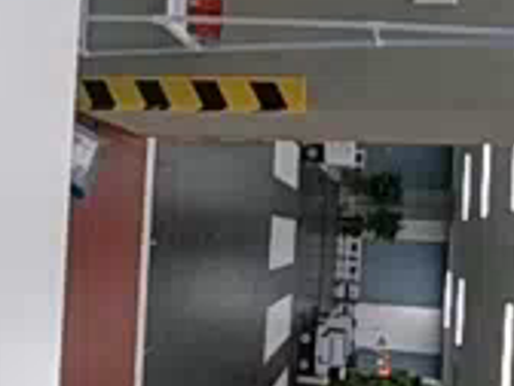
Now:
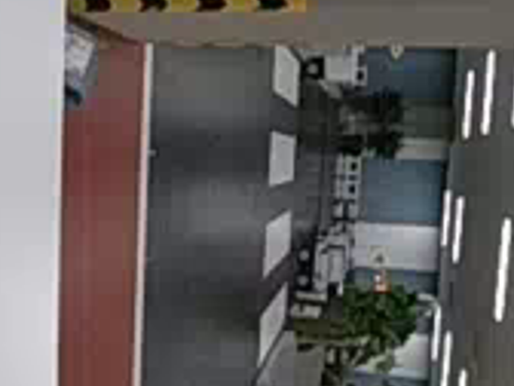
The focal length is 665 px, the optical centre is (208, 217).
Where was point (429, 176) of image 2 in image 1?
[430, 256]
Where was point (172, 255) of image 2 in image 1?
[172, 344]
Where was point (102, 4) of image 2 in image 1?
[107, 103]
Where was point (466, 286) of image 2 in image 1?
[471, 371]
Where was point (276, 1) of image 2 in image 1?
[277, 103]
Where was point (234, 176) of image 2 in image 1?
[234, 262]
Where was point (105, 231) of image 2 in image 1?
[104, 322]
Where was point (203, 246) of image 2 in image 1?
[203, 333]
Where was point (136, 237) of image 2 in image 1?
[135, 327]
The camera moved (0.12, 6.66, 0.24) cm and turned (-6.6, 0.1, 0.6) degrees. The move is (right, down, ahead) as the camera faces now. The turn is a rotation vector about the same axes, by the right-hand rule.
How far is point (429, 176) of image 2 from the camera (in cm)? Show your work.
In image 1: (430, 256)
Lens distortion: small
Without the rotation = (430, 256) rotated by (6.6, -0.1, -0.6) degrees = (429, 177)
Parallax in y = 177 - 176 = 1 px, too small to triangulate
Depth by eye ≈ 1057.3 cm
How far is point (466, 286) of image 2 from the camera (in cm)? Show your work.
In image 1: (471, 371)
Lens distortion: small
Without the rotation = (471, 371) rotated by (6.6, -0.1, -0.6) degrees = (466, 289)
Parallax in y = 289 - 286 = 3 px, too small to triangulate
Depth by eye ≈ 955.6 cm
